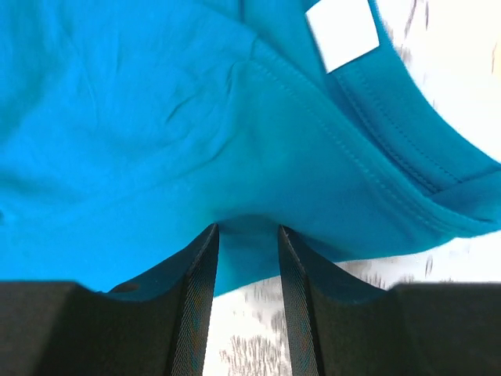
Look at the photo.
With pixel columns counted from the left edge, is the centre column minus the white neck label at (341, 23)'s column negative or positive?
negative

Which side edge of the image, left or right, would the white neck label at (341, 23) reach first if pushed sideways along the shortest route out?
right

